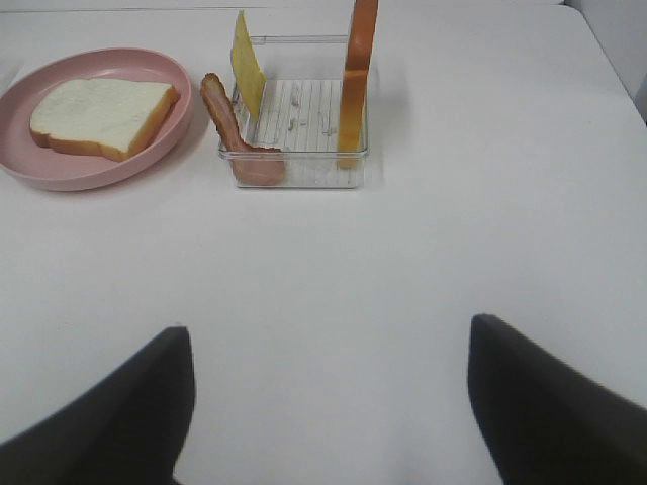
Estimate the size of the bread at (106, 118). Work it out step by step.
True size ~ 12.9 cm
Opposite edges: (33, 113), (162, 123)
Size in pixels = sqrt((162 - 33)**2 + (123 - 113)**2) = 129 px
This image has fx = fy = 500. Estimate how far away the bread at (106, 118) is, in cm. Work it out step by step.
Depth = focal length * true size / size in pixels = 500 * 12.9 / 129 = 50.0 cm
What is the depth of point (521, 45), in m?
0.61
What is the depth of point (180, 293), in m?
0.40
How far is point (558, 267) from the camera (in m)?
0.41
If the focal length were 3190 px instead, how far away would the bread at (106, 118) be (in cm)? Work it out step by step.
Depth = focal length * true size / size in pixels = 3190 * 12.9 / 129 = 319.0 cm
